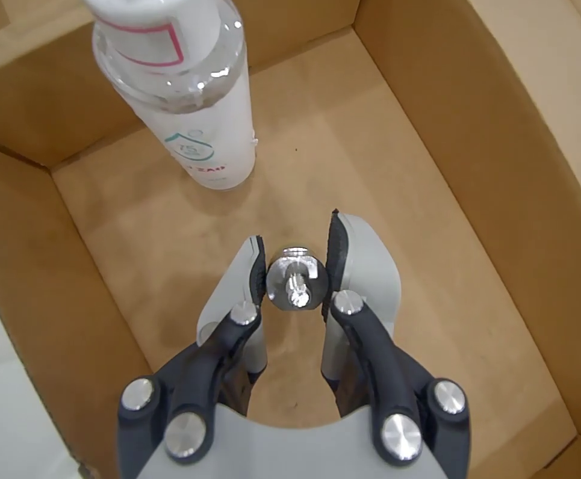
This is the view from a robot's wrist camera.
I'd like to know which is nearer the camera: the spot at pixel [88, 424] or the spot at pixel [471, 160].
The spot at pixel [88, 424].
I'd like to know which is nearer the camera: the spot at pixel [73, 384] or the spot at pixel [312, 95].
The spot at pixel [73, 384].
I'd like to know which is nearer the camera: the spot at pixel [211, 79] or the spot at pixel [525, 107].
The spot at pixel [211, 79].
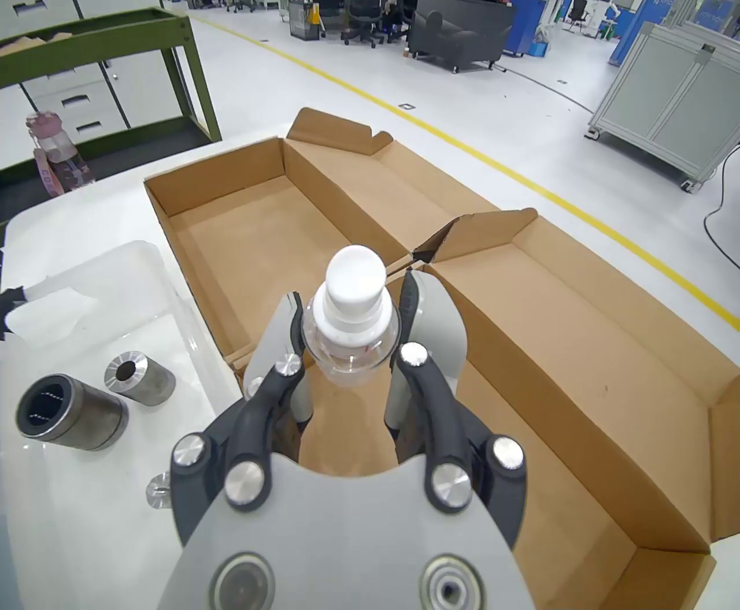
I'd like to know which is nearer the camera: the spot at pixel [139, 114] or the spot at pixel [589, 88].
The spot at pixel [139, 114].
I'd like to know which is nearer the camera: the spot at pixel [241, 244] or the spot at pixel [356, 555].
The spot at pixel [356, 555].
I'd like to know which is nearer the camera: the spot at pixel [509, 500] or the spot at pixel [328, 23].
The spot at pixel [509, 500].
